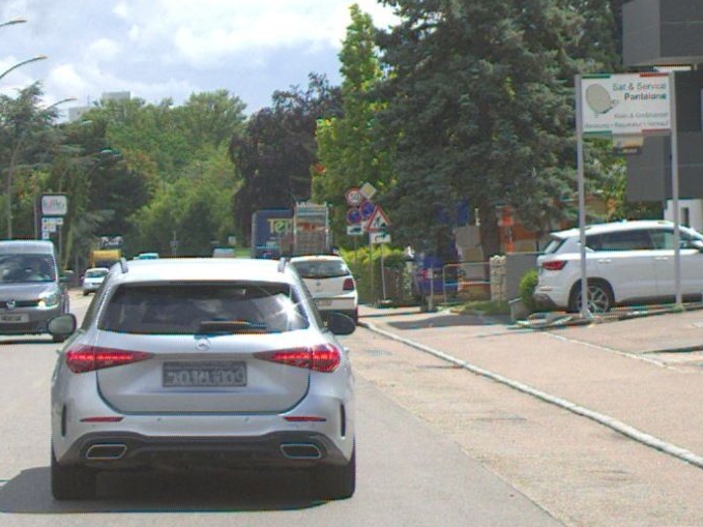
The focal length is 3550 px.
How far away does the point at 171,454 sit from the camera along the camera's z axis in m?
19.9

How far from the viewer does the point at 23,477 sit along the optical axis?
23.0 metres

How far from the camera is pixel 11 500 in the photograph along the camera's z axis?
2116cm

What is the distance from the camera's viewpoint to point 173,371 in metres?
19.9

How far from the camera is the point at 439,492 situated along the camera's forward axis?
21.4m

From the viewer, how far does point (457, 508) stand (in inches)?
792

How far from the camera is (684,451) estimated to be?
2606 cm

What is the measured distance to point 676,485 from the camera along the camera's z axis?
22.3 metres
